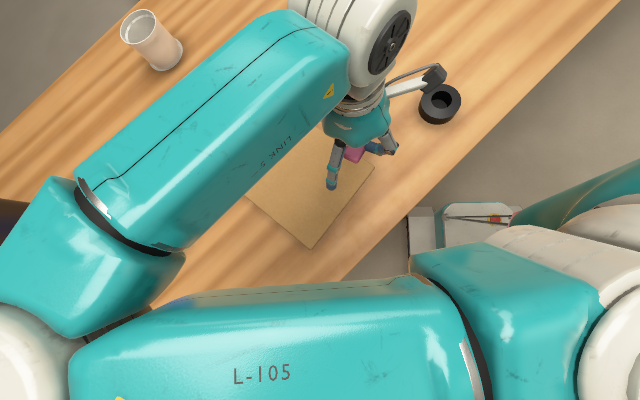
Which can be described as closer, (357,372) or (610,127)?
(357,372)

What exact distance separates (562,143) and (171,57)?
1.514m

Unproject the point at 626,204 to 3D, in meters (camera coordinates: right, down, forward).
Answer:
(0.218, 0.003, 0.186)

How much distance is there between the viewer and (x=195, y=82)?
144 mm

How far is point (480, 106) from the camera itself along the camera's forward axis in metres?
0.489

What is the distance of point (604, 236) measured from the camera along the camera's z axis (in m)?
0.163

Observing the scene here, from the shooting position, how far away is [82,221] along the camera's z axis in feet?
0.401

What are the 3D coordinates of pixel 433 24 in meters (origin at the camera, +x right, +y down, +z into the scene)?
(0.233, -0.361, 0.536)

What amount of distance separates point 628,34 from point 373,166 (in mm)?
1635

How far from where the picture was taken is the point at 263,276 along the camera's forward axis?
1.619 ft

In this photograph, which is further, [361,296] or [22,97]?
[22,97]

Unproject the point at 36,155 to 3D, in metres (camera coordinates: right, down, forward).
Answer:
(-0.695, -0.109, 0.639)

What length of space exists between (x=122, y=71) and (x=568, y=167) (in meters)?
1.643

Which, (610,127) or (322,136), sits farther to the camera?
(610,127)

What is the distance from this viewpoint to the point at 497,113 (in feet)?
1.580

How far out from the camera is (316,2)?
16.2 cm

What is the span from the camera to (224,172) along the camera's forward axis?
0.472ft

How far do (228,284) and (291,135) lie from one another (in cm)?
41.9

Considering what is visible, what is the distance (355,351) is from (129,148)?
0.496 ft

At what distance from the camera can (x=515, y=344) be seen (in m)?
0.110

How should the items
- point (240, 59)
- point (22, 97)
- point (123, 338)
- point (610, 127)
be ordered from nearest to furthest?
point (123, 338), point (240, 59), point (610, 127), point (22, 97)

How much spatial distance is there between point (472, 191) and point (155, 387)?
1.304 meters

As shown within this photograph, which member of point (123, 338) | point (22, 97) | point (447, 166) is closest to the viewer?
point (123, 338)
